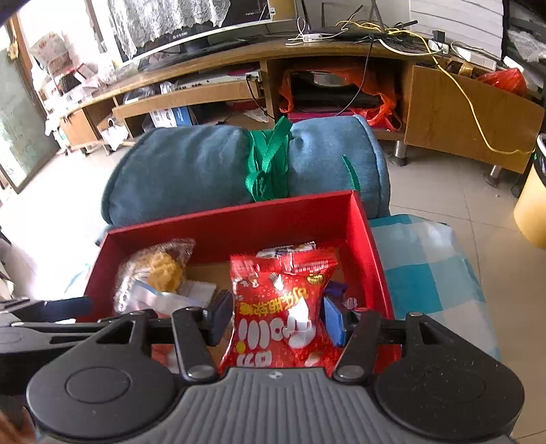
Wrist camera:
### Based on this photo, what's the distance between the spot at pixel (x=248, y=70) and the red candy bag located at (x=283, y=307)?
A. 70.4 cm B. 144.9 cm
A

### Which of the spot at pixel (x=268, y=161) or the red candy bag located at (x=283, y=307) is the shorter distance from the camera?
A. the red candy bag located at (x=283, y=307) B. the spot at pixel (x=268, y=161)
A

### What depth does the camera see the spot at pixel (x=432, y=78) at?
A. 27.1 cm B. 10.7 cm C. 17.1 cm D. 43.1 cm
D

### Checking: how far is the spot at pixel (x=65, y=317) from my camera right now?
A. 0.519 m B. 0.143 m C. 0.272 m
B

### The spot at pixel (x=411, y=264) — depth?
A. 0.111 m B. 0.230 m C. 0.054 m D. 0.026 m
B

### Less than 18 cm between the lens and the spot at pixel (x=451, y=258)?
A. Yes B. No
B

